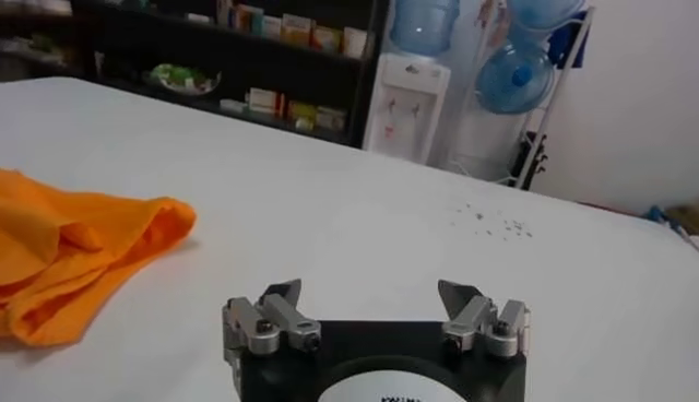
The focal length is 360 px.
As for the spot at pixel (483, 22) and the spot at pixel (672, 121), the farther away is the spot at pixel (672, 121).
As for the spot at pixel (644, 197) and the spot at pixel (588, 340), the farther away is the spot at pixel (644, 197).
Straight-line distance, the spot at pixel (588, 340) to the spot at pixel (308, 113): 1.73 m.
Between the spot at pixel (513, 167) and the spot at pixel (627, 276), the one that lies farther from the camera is the spot at pixel (513, 167).
